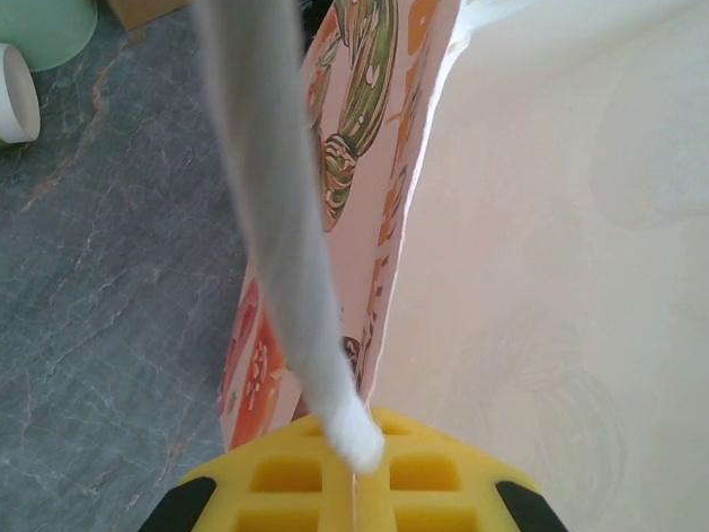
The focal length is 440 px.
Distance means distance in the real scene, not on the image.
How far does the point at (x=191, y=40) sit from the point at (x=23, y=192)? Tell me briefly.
approx 17.2 centimetres
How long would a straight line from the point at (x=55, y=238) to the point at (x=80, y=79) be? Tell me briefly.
roughly 12.4 centimetres
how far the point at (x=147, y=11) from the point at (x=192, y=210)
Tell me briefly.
About 15.9 centimetres.
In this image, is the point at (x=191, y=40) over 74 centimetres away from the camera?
no
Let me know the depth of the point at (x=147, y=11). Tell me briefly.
33.7 centimetres or so.
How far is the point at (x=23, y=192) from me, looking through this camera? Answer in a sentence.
The point at (x=23, y=192) sits about 31.2 centimetres away.
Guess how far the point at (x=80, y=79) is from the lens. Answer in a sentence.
The camera is 33.1 centimetres from the point at (x=80, y=79).
